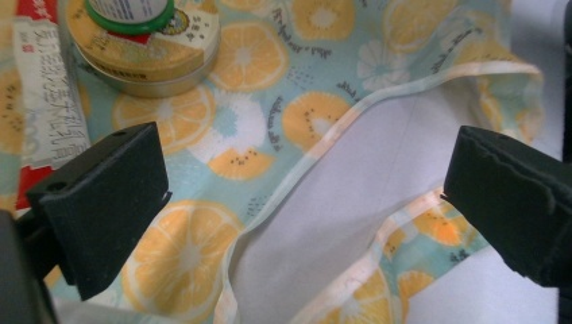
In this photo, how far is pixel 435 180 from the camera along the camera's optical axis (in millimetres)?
165

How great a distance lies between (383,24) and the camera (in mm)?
190

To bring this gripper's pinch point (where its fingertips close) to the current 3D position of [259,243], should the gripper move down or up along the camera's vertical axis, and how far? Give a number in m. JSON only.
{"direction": "down", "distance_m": 0.042}

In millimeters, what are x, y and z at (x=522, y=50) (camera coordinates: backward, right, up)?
(-233, 189, 89)

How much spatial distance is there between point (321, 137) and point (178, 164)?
76 millimetres

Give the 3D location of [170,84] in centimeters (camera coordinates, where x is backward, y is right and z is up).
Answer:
(-14.4, -5.7, 3.9)

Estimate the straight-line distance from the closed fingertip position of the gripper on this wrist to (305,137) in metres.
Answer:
0.053

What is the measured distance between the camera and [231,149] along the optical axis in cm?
14.8

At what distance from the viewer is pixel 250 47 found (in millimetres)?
173

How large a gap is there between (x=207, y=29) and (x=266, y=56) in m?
0.039

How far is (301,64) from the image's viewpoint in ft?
0.576

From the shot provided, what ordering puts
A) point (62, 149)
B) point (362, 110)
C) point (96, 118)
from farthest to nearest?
point (362, 110)
point (96, 118)
point (62, 149)

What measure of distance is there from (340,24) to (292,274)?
0.154m

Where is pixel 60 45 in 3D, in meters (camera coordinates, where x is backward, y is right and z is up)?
(-0.133, -0.104, 0.054)

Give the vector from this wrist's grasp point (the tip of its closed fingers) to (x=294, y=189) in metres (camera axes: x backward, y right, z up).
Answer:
(-0.040, 0.000, -0.018)

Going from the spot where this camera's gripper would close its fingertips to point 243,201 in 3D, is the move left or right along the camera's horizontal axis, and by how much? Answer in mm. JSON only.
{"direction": "left", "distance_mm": 25}

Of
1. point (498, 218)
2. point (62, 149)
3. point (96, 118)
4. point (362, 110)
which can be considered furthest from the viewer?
point (362, 110)

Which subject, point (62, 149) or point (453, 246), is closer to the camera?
point (62, 149)

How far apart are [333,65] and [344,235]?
10.2 centimetres

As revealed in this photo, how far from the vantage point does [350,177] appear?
158 millimetres

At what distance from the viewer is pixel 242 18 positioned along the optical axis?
18.1cm

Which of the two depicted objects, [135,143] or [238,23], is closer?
[135,143]

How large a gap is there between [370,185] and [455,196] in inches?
2.81

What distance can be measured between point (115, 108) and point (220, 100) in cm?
5.2

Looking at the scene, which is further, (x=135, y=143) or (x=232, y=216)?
(x=232, y=216)

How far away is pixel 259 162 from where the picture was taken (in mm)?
149

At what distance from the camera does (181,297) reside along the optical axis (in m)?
0.117
